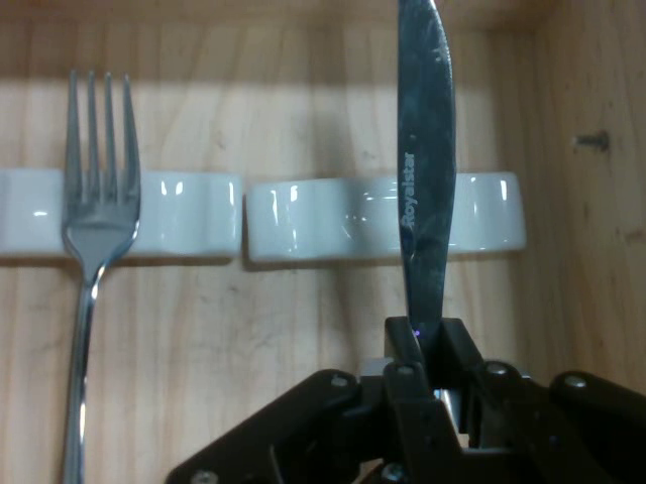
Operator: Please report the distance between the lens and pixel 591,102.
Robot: 236 mm
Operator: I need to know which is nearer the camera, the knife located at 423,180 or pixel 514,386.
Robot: pixel 514,386
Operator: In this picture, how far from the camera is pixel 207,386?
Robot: 235 mm
